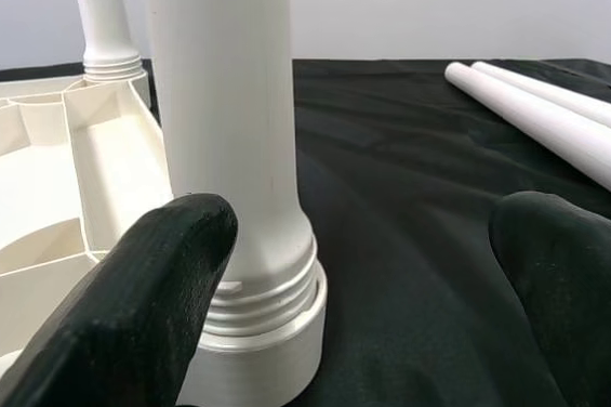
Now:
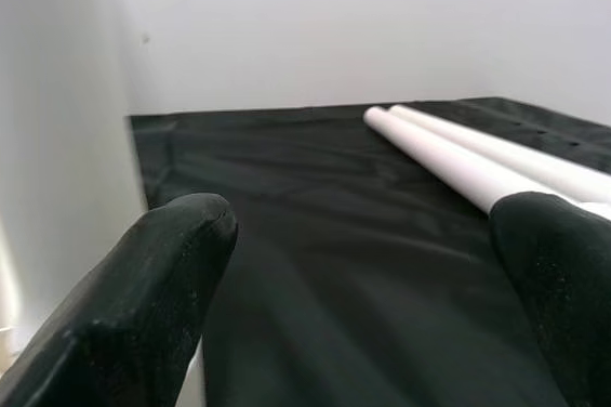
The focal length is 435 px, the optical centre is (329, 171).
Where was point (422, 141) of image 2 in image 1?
[516, 99]
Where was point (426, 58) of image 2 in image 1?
[513, 13]
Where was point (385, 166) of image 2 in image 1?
[472, 123]
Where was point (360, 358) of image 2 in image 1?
[469, 310]
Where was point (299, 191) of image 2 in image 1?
[386, 142]
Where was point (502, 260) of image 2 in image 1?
on the gripper
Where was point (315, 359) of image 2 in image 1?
[423, 306]
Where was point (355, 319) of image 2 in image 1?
[459, 272]
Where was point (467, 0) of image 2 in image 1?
out of view
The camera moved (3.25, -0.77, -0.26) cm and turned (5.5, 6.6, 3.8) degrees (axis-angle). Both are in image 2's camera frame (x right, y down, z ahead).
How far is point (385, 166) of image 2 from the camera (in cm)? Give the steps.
Same point in image 1: (472, 123)
Lens distortion: small
Without the rotation = (472, 123) rotated by (-5.5, -6.6, -3.8) degrees = (416, 158)
Disparity in x = 416 - 385 = 31 px
Pixels from centre = 416 - 329 = 87 px
Depth = (focal length * move right - pixels from centre * move ahead) / disparity = (435 * 3.25 - 87 * (-0.26)) / 31 = (1413.75 - (-22.62)) / 31 = 1436.37 / 31 = 46.3 cm
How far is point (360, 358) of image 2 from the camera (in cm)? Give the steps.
Same point in image 1: (469, 310)
Lens distortion: small
Without the rotation = (469, 310) rotated by (-5.5, -6.6, -3.8) degrees = (429, 344)
Disparity in x = 429 - 360 = 69 px
Pixels from centre = 429 - 329 = 100 px
Depth = (focal length * move right - pixels from centre * move ahead) / disparity = (435 * 3.25 - 100 * (-0.26)) / 69 = (1413.75 - (-26)) / 69 = 1439.75 / 69 = 20.9 cm
